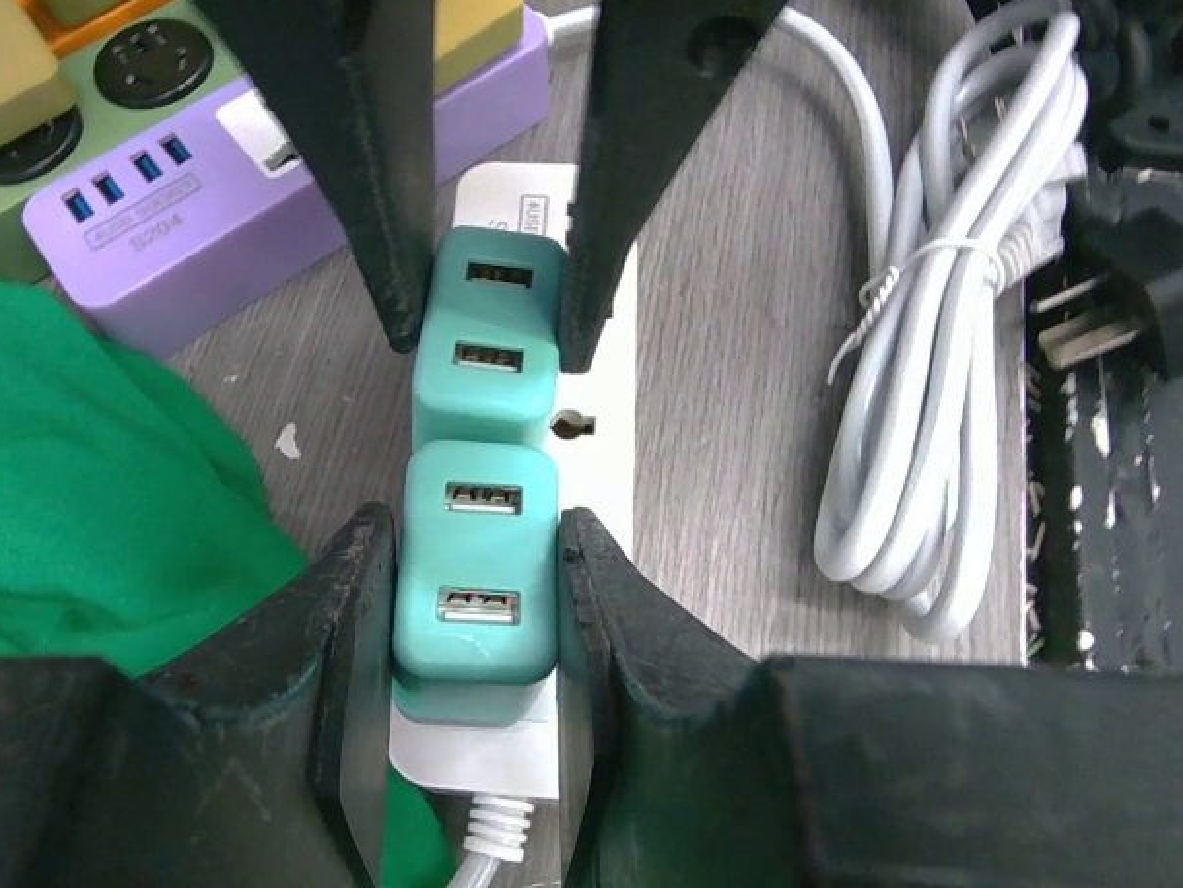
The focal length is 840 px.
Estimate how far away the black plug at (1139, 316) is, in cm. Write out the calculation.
True size ≈ 4.0 cm
Endpoints: (1105, 228), (1163, 376)
Size in the image = √((1163 - 1105)² + (376 - 228)²) = 159 px
Depth = focal length · true size / size in the image = 840 · 4.0 / 159 = 21.1 cm
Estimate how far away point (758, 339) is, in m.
0.24
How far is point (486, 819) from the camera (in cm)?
17.6
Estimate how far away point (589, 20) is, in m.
0.28
